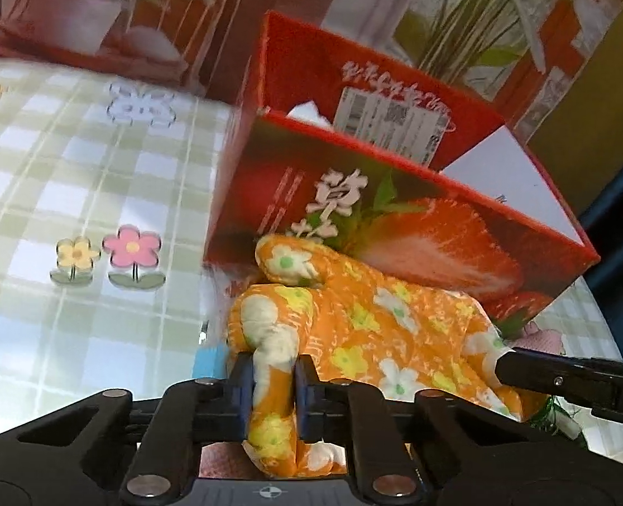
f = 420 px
Prompt: Checking: how far is the green-checked worktop seen at (x=0, y=245) from my camera right now?
A: 6.0 centimetres B: 14.4 centimetres C: 22.3 centimetres D: 9.3 centimetres
Response: C: 22.3 centimetres

Prompt: Tell which is farther away: the spot at pixel (x=5, y=84) or the spot at pixel (x=550, y=11).
A: the spot at pixel (x=550, y=11) B: the spot at pixel (x=5, y=84)
Response: A: the spot at pixel (x=550, y=11)

Prompt: Depth of the spot at pixel (x=382, y=106) from the viewer?
A: 42.9 centimetres B: 70.2 centimetres
Response: A: 42.9 centimetres

Prompt: distance camera the spot at pixel (x=188, y=411)
A: 8.3 centimetres B: 16.8 centimetres
Response: A: 8.3 centimetres

Prompt: I need to know: is the spot at pixel (x=405, y=156) over 100 centimetres from the camera?
A: Yes B: No
Response: B: No

Prompt: From the camera's point of view, which is nearer: the spot at pixel (x=231, y=485) or the spot at pixel (x=622, y=265)?
A: the spot at pixel (x=231, y=485) B: the spot at pixel (x=622, y=265)
Response: A: the spot at pixel (x=231, y=485)

Prompt: What's the distance between the spot at pixel (x=231, y=485) and the green-checked worktop seen at (x=0, y=245)?
A: 14.5 centimetres B: 25.6 centimetres
Response: B: 25.6 centimetres

